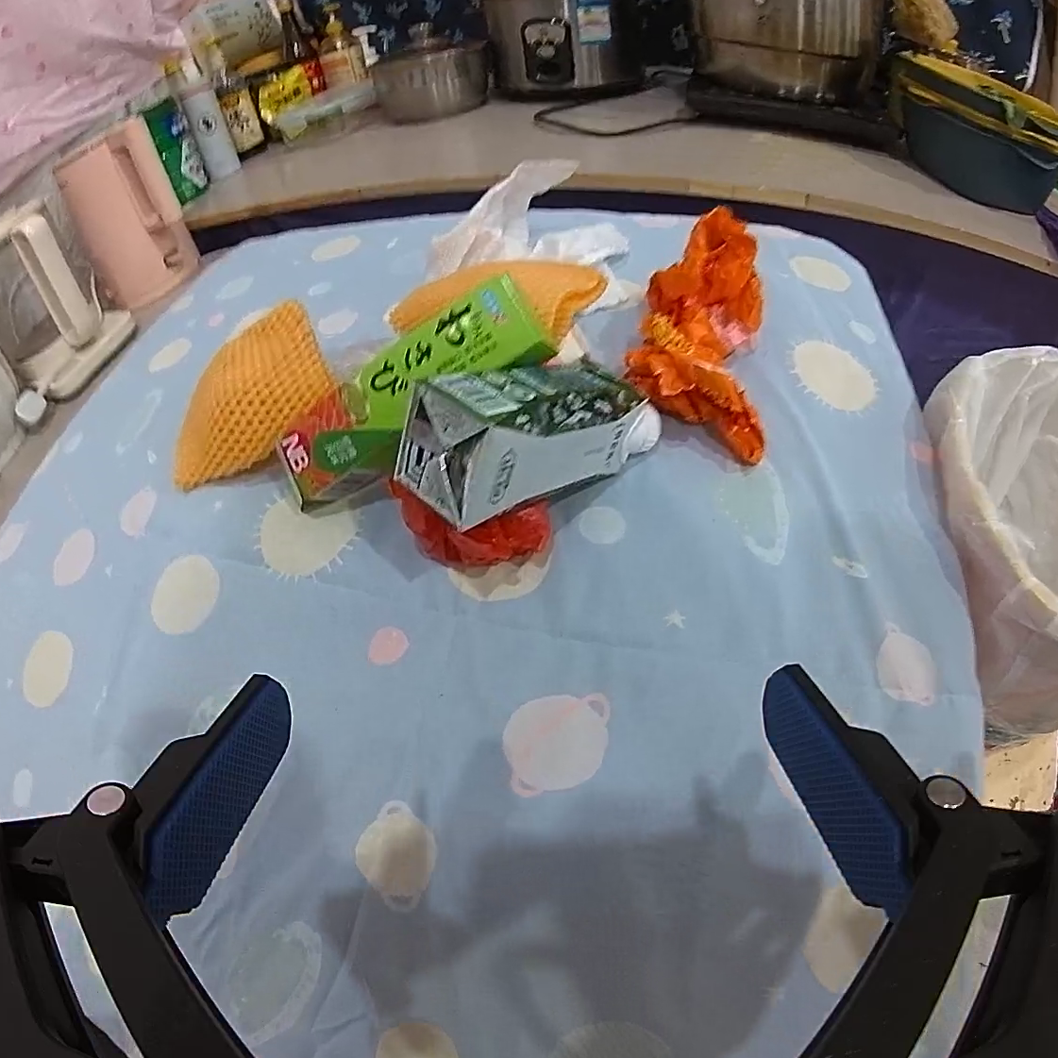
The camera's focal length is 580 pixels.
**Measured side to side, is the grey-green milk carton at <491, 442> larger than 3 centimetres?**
yes

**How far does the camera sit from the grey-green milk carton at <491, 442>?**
The camera is 20.2 centimetres from the grey-green milk carton at <491, 442>.

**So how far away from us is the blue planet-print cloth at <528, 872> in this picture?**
It's about 18.6 centimetres away.

